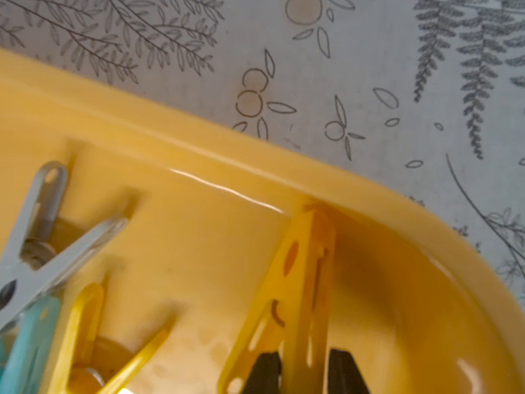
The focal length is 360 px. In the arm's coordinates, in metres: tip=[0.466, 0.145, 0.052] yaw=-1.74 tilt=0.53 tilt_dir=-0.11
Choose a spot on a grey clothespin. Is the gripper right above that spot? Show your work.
Grey clothespin: pixel (28, 274)
Going straight down, the gripper lands at: (304, 372)
Offset right in the picture ≈ -0.090 m
Offset up in the picture ≈ 0.018 m
Picture right, in the arm's axes = (cos(yaw), sin(yaw)) = (cos(-1.74), sin(-1.74)) = (-0.168, -0.986)
Picture up, in the arm's axes = (-sin(yaw), cos(yaw)) = (0.986, -0.168)
Move = offset right * picture right + offset up * picture up = -0.090 * (-0.168, -0.986) + 0.018 * (0.986, -0.168) = (0.033, 0.086) m
Goal = tip + move = (0.466, 0.145) + (0.033, 0.086) = (0.499, 0.231) m
Length of the move = sqrt(0.033^2 + 0.086^2) = 0.092 m
Lined up (within 0.02 m)? 0.092 >= 0.02, so no
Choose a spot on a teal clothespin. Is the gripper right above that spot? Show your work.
Teal clothespin: pixel (0, 386)
Going straight down, the gripper lands at: (304, 372)
Offset right in the picture ≈ -0.100 m
Offset up in the picture ≈ -0.016 m
Picture right, in the arm's axes = (cos(yaw), sin(yaw)) = (cos(-1.74), sin(-1.74)) = (-0.168, -0.986)
Picture up, in the arm's axes = (-sin(yaw), cos(yaw)) = (0.986, -0.168)
Move = offset right * picture right + offset up * picture up = -0.100 * (-0.168, -0.986) + (-0.016) * (0.986, -0.168) = (0.001, 0.101) m
Goal = tip + move = (0.466, 0.145) + (0.001, 0.101) = (0.467, 0.246) m
Length of the move = sqrt(0.001^2 + 0.101^2) = 0.101 m
Lined up (within 0.02 m)? 0.101 >= 0.02, so no
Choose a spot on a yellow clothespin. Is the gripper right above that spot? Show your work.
Yellow clothespin: pixel (288, 316)
Going straight down, the gripper lands at: (304, 372)
Offset right in the picture ≈ -0.004 m
Offset up in the picture ≈ 0.013 m
Picture right, in the arm's axes = (cos(yaw), sin(yaw)) = (cos(-1.74), sin(-1.74)) = (-0.168, -0.986)
Picture up, in the arm's axes = (-sin(yaw), cos(yaw)) = (0.986, -0.168)
Move = offset right * picture right + offset up * picture up = -0.004 * (-0.168, -0.986) + 0.013 * (0.986, -0.168) = (0.013, 0.002) m
Goal = tip + move = (0.466, 0.145) + (0.013, 0.002) = (0.479, 0.147) m
Length of the move = sqrt(0.013^2 + 0.002^2) = 0.013 m
Lined up (within 0.02 m)? 0.013 < 0.02, so yes
